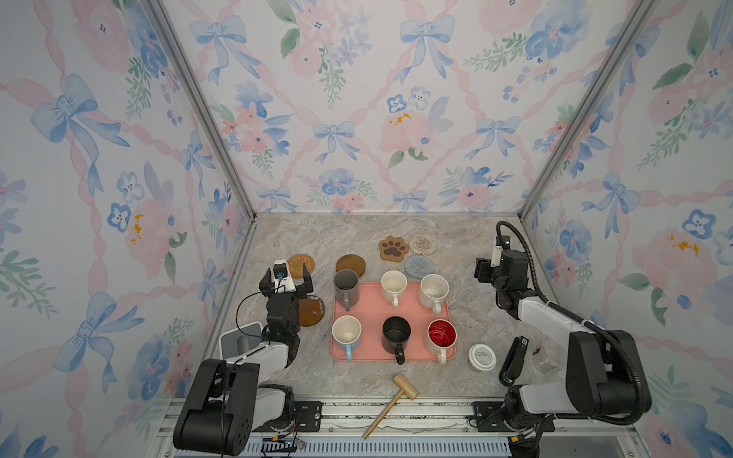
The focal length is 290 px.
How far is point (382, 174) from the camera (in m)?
1.12
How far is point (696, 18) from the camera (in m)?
0.60
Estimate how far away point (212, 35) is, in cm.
76.3
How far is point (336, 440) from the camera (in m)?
0.73
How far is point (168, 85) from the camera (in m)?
0.77
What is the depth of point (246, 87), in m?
0.87
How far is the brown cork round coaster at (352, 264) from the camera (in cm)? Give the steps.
Edges: (338, 261), (366, 266)
True size ≈ 10.8 cm
Apparent size = √((366 − 338)² + (266 − 261)²) = 28 px
Distance from the camera = focal length × true size / apparent size = 290 × 10.8 / 28 = 111.9 cm
